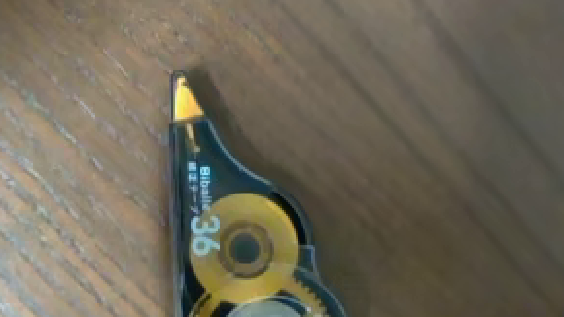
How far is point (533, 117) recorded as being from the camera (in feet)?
0.67

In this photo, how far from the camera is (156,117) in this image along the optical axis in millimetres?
174

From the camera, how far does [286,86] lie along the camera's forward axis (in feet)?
0.61

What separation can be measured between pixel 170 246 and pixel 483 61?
11.1 cm

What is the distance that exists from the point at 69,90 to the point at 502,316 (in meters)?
0.14

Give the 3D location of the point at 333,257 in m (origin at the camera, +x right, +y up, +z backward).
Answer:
(0.014, -0.029, -0.186)

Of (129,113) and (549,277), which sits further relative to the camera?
(549,277)

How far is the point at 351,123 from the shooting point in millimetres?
189

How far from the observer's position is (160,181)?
17.4cm

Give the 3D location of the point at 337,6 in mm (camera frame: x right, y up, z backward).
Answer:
(16, 45, -190)

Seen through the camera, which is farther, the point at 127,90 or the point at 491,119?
the point at 491,119

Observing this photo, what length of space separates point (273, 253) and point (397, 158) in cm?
5.0

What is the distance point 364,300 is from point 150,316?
0.06 m

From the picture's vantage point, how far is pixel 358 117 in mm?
190

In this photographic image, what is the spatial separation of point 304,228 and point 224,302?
2.9 centimetres

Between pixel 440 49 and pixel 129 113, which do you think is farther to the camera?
pixel 440 49

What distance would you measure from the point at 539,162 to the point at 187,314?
0.12m

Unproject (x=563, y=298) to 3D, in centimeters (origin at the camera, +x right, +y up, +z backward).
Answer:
(8.6, -4.3, -20.5)

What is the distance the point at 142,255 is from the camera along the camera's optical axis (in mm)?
172

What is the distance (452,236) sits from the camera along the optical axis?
0.644 ft

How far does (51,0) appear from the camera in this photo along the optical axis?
0.17 m
